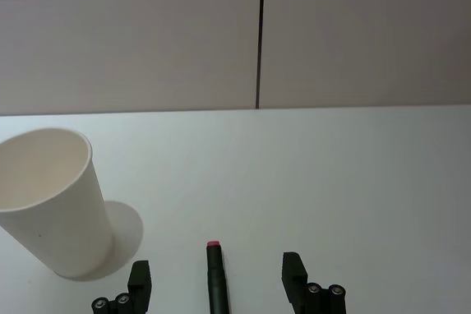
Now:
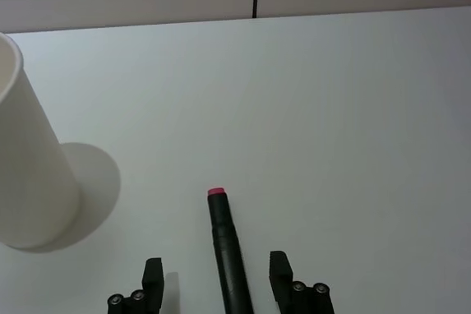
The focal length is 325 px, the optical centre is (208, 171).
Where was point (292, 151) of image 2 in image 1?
[276, 215]
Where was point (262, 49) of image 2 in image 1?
[260, 133]
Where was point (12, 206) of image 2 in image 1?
[70, 243]
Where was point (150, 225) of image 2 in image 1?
[162, 266]
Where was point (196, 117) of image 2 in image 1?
[204, 185]
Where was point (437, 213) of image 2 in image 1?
[386, 271]
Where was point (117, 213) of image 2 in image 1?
[139, 255]
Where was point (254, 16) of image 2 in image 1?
[257, 107]
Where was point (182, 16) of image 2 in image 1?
[200, 104]
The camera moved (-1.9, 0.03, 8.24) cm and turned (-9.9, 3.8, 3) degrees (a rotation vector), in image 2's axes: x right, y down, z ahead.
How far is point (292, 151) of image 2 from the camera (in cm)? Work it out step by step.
Same point in image 1: (276, 215)
Lens distortion: small
Corrected for the turn = (276, 215) rotated by (9.9, -3.8, -3) degrees = (254, 155)
Parallax in x = 254 - 292 = -38 px
Pixels from centre = 254 - 208 = 46 px
Depth = (focal length * move right - pixels from centre * move ahead) / parallax = (325 * (-1.9) - 46 * 8.24) / (-38) = (-617.5 - 379.04) / (-38) = -996.54 / (-38) = 26.2 cm
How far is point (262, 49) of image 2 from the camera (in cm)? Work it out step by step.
Same point in image 1: (260, 133)
Lens distortion: small
Corrected for the turn = (260, 133) rotated by (9.9, -3.8, -3) degrees = (236, 73)
Parallax in x = 236 - 262 = -26 px
Pixels from centre = 236 - 208 = 28 px
Depth = (focal length * move right - pixels from centre * move ahead) / parallax = (325 * (-1.9) - 28 * 8.24) / (-26) = (-617.5 - 230.72) / (-26) = -848.22 / (-26) = 32.6 cm
